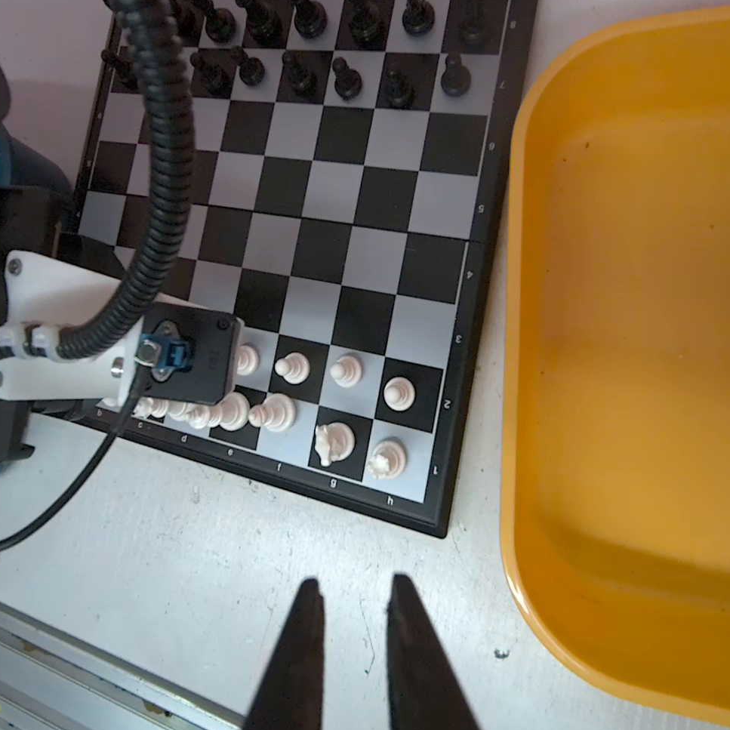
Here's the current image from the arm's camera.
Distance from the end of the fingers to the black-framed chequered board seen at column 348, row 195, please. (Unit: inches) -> approximately 8.9 inches
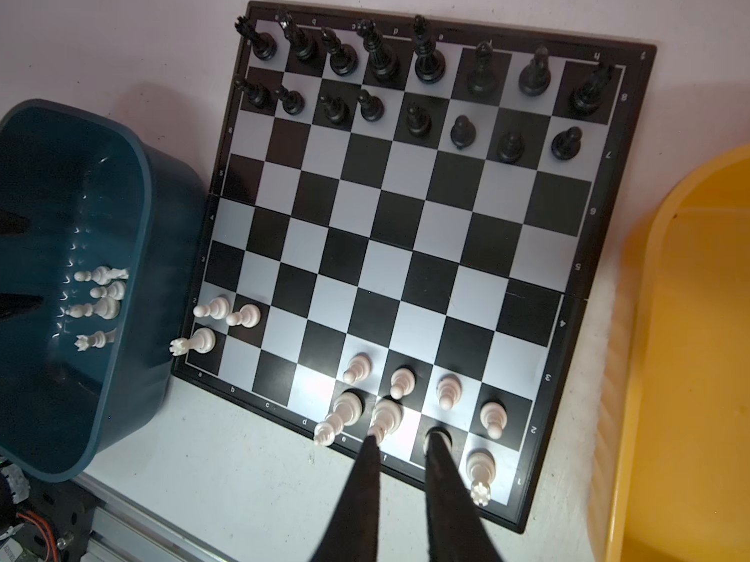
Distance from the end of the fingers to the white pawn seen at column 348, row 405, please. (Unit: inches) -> approximately 5.5 inches
